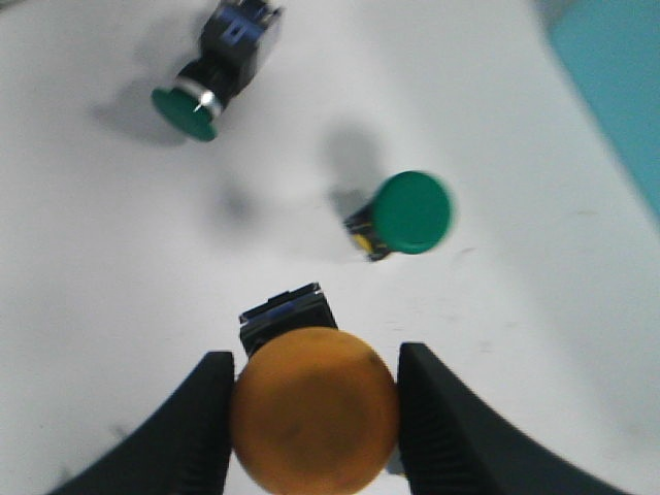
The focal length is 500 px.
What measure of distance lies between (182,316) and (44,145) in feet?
0.40

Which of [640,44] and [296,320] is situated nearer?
[296,320]

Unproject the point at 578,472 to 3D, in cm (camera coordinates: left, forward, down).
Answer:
(-3.3, 6.8, 3.3)

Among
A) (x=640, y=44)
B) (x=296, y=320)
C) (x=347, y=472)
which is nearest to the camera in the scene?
(x=347, y=472)

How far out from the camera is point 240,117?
11.61 inches

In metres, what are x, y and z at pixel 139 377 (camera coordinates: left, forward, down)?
(0.106, 0.282, 0.085)

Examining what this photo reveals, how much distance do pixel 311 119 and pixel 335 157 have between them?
0.087 ft

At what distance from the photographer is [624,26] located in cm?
25.6

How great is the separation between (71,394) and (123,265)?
0.07 m

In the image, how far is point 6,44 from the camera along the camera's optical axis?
282 millimetres

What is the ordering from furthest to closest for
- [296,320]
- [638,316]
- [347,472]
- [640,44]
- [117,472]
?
[638,316] → [640,44] → [296,320] → [347,472] → [117,472]

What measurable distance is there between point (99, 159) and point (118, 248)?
0.167ft

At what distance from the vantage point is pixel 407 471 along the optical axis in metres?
0.10

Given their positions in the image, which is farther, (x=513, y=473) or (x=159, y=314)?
(x=159, y=314)

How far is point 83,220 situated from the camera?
0.28 metres

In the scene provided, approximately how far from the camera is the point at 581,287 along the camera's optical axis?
1.045 ft

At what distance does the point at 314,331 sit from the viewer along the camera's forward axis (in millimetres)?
107

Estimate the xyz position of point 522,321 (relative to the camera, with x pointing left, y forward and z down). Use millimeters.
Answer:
(-118, 312, 59)

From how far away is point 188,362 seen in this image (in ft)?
0.94

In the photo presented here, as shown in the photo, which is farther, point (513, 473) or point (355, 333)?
point (355, 333)

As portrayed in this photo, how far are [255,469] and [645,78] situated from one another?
0.896ft

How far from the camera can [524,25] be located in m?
0.32
